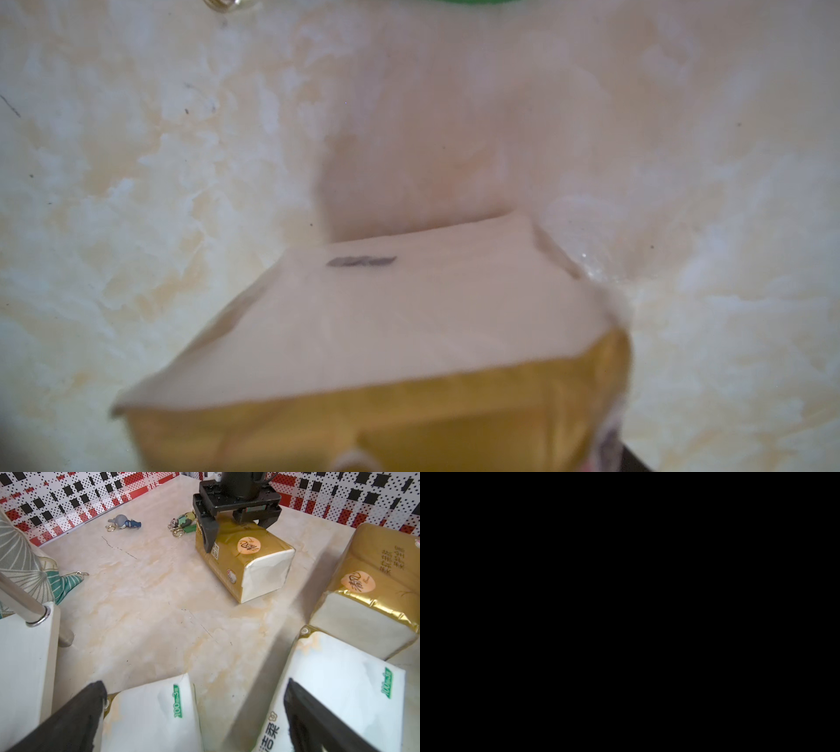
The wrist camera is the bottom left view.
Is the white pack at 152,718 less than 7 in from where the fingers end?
Yes.
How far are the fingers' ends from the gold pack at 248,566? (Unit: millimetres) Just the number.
172
